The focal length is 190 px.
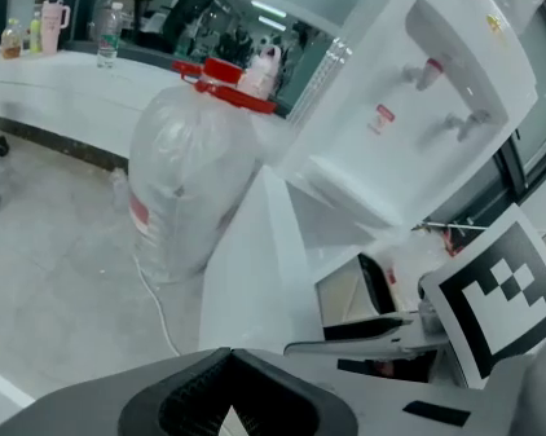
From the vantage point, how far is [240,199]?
0.43 meters

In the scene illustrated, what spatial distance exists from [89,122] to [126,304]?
0.67 m

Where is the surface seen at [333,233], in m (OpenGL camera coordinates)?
(0.148, -0.036, -0.486)

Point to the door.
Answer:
(254, 260)

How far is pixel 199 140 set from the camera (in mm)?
267

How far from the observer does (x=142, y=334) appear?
0.34 meters

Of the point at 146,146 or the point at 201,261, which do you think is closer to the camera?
the point at 146,146

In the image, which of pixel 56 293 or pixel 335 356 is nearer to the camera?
pixel 335 356

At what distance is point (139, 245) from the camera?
423mm

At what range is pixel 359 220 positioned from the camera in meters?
0.37

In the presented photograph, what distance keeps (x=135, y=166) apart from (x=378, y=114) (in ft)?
1.32

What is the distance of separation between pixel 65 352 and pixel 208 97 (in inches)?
23.37

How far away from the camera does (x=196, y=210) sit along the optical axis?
33.0cm

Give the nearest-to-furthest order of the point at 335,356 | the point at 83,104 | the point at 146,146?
the point at 335,356 < the point at 146,146 < the point at 83,104

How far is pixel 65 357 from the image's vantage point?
201 mm

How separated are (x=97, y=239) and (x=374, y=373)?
0.67 metres

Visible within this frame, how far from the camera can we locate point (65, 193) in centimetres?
45.1

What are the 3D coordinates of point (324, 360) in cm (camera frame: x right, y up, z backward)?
(4.0, -9.6, -11.6)
